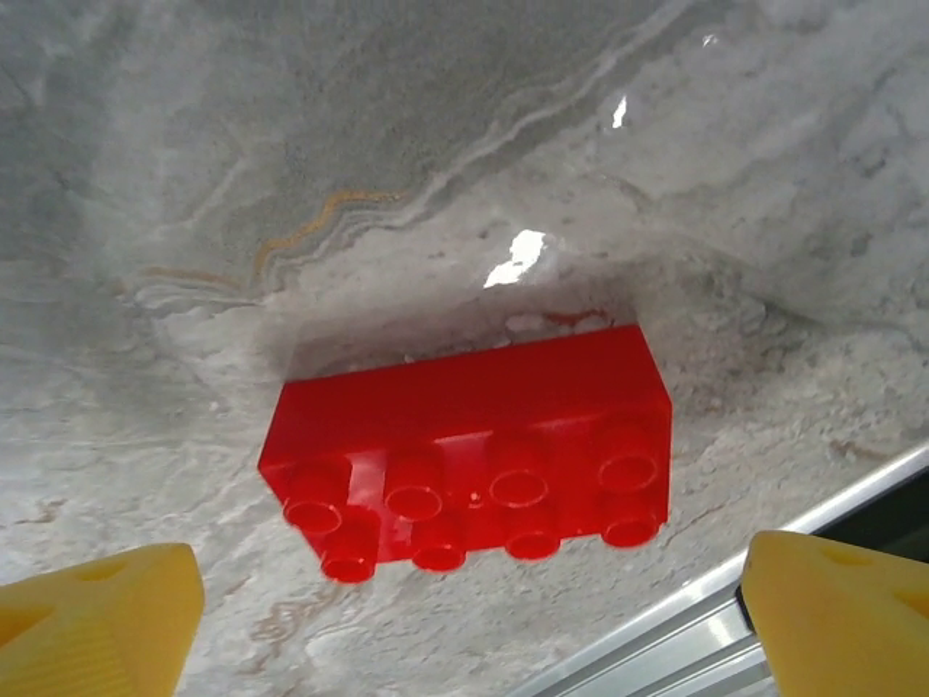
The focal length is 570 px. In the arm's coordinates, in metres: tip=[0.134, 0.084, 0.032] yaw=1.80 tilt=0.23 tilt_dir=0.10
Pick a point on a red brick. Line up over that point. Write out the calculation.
Red brick: pixel (473, 445)
Spot straight below the gripper: (473, 536)
Gap right in the picture ≈ 0.000 m
Gap up in the picture ≈ 0.021 m
Picture right, in the arm's axes = (cos(yaw), sin(yaw)) = (cos(1.80), sin(1.80)) = (-0.227, 0.974)
Picture up, in the arm's axes = (-sin(yaw), cos(yaw)) = (-0.974, -0.227)
Move = gap right · picture right + gap up · picture up = 0.000 · (-0.227, 0.974) + 0.021 · (-0.974, -0.227) = (-0.020, -0.005) m
New position = tip + move = (0.134, 0.084) + (-0.020, -0.005) = (0.114, 0.079) m
Distance to move = √((-0.020)² + (-0.005)²) = 0.021 m
Lined up before the move (within 0.02 m)? 0.021 ≥ 0.02, so no
